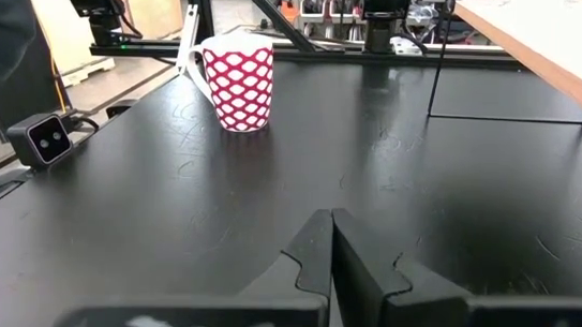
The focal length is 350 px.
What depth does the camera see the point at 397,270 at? ~6.3 centimetres
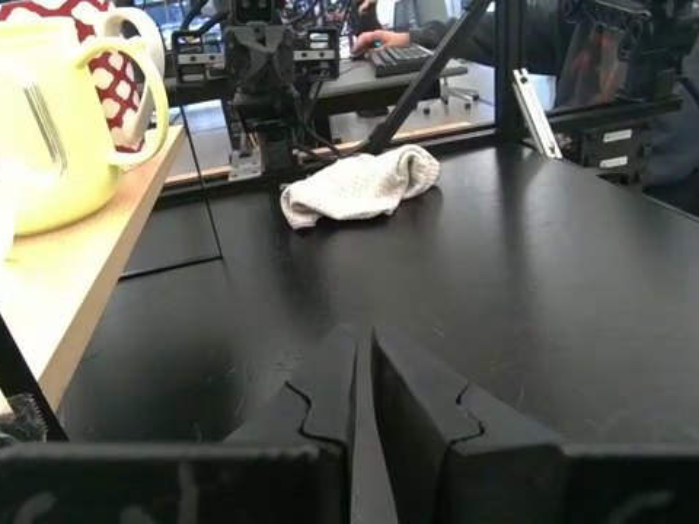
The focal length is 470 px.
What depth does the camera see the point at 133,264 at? ~52.9 centimetres
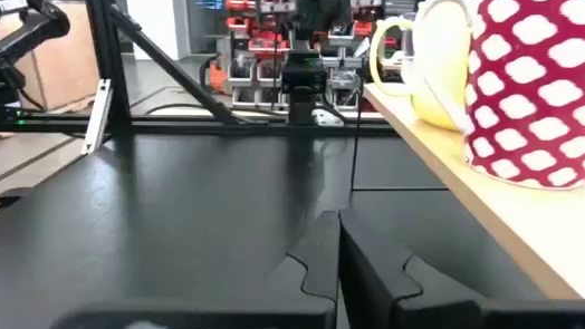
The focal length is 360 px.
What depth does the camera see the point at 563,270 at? ~12.7 centimetres
